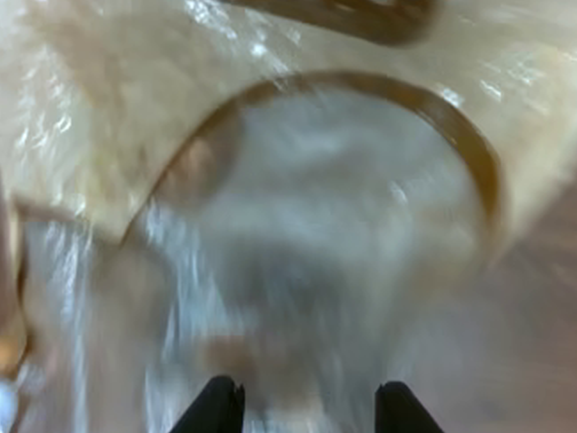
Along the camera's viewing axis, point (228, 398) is 8.6 centimeters out.
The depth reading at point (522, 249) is 14.2 centimeters.
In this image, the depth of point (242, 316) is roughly 16.0 centimeters.
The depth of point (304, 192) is 14.2 centimeters.
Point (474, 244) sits 14.4 centimeters from the camera.
